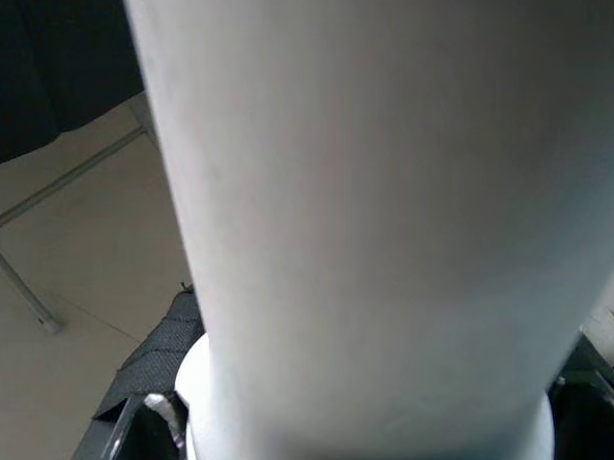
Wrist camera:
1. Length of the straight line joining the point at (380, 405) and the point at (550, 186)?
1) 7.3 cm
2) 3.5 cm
2)
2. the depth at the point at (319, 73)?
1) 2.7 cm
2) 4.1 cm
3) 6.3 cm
2)
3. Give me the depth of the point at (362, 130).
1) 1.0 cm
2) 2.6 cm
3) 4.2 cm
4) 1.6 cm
3)
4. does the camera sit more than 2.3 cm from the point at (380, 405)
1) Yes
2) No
1)
